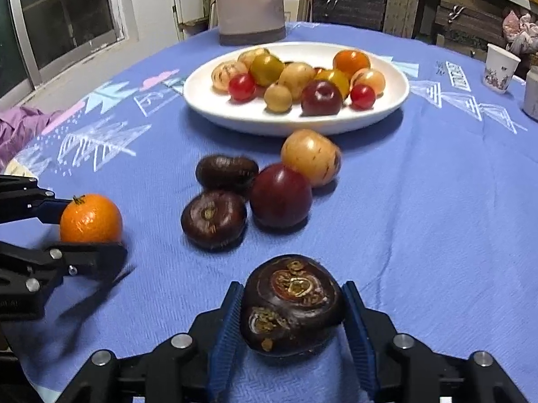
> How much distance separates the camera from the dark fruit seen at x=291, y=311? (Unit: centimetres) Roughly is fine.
roughly 10 centimetres
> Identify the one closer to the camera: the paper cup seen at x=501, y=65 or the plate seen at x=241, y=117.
the plate
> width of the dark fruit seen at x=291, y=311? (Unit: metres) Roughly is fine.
roughly 0.04 metres
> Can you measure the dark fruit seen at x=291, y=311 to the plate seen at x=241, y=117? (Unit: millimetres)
roughly 163 millimetres
